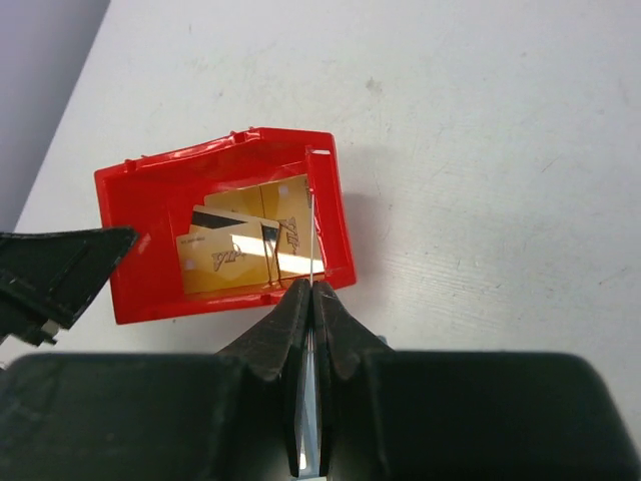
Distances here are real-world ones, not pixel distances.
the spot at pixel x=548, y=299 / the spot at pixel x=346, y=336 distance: 27.5 centimetres
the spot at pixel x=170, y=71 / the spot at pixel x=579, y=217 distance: 51.0 centimetres
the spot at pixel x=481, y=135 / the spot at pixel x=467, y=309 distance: 15.5 centimetres
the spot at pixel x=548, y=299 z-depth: 30.3 centimetres
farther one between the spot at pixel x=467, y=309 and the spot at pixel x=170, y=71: the spot at pixel x=170, y=71
